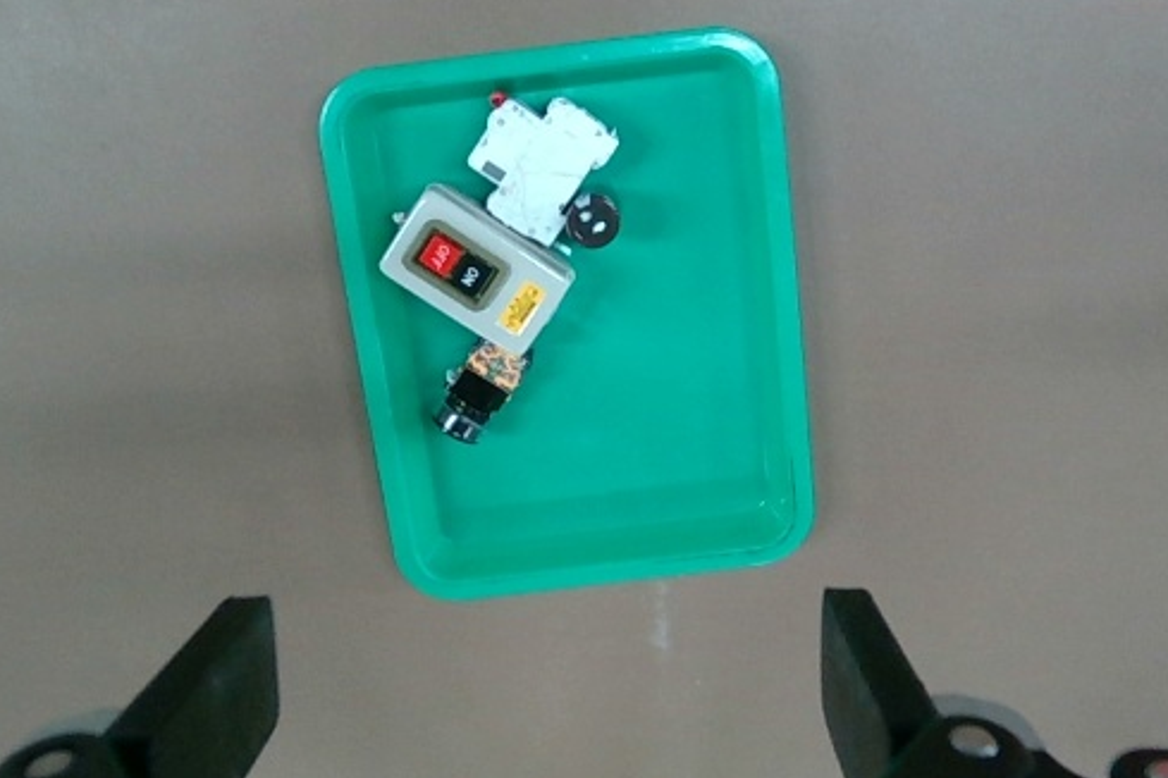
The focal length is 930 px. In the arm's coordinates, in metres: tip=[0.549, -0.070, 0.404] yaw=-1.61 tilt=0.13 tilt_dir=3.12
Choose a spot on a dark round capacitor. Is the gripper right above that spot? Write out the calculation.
Dark round capacitor: pixel (591, 213)
Where the gripper would land: (591, 234)
Error right in the image ≈ 0.000 m
Error up in the image ≈ 0.012 m
Image right, in the arm's axes = (cos(yaw), sin(yaw)) = (cos(-1.61), sin(-1.61)) = (-0.039, -0.999)
Image up, in the arm's axes = (-sin(yaw), cos(yaw)) = (0.999, -0.039)
Move = error right × image right + error up × image up = 0.000 × (-0.039, -0.999) + 0.012 × (0.999, -0.039) = (0.012, 0.000) m
Target = tip + move = (0.549, -0.070) + (0.012, 0.000) = (0.561, -0.070) m
Distance to move = √(0.012² + 0.000²) = 0.012 m
Lined up (within 0.02 m)? 0.012 < 0.02, so yes
